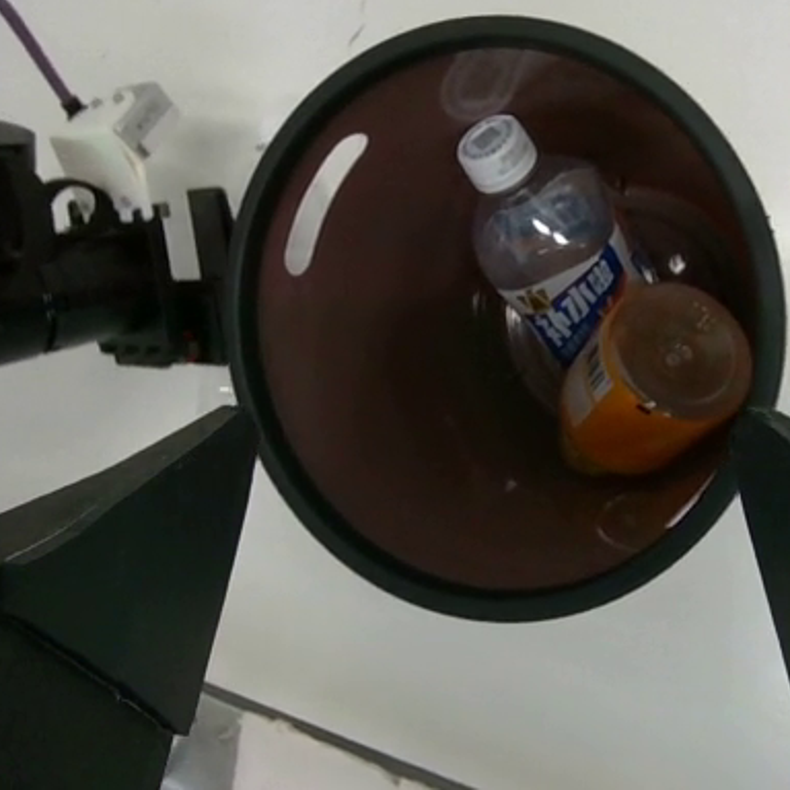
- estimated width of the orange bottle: 61 mm
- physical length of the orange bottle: 92 mm
